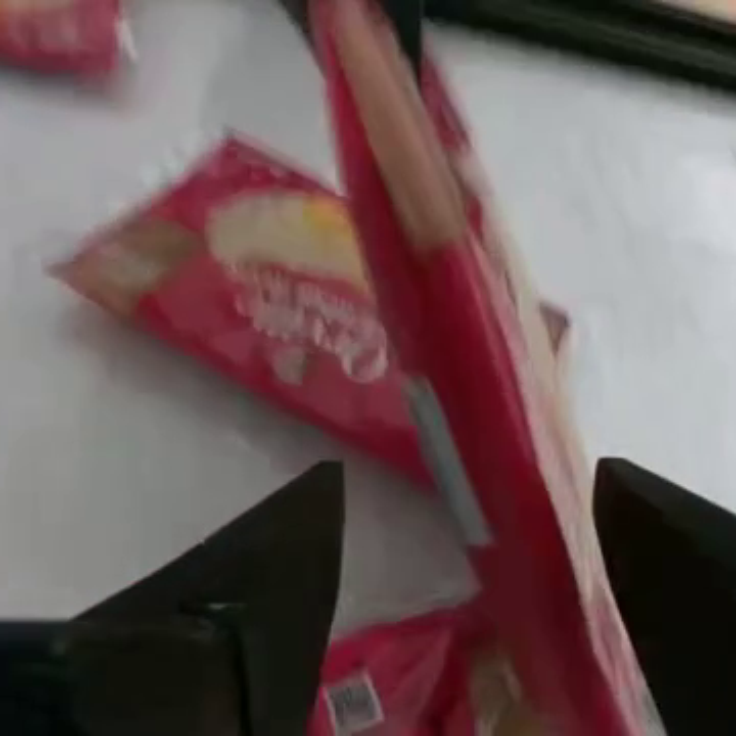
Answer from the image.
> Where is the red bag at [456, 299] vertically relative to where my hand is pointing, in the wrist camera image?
Up: 3.4 centimetres.
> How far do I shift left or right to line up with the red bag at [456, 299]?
Left: 0.3 centimetres.
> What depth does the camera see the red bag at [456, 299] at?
8.8 centimetres.
